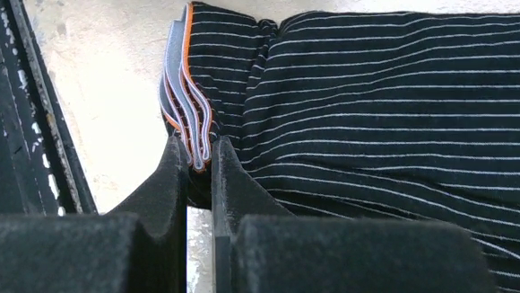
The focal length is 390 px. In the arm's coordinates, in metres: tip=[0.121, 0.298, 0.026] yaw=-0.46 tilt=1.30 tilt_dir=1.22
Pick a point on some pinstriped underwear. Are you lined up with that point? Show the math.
Pinstriped underwear: pixel (397, 114)
Going straight down, the gripper lands at: (217, 156)
Gap right in the image ~ 0.072 m
Gap up in the image ~ 0.009 m
Image right, in the arm's axes = (cos(yaw), sin(yaw)) = (cos(-0.46), sin(-0.46)) = (0.896, -0.444)
Image up, in the arm's axes = (-sin(yaw), cos(yaw)) = (0.444, 0.896)
Move = gap right * image right + gap up * image up = 0.072 * (0.896, -0.444) + 0.009 * (0.444, 0.896) = (0.069, -0.024) m
New position = tip + move = (0.121, 0.298) + (0.069, -0.024) = (0.190, 0.274) m
Length of the move = sqrt(0.069**2 + (-0.024)**2) = 0.073 m
Lined up (within 0.02 m)? 0.073 >= 0.02, so no
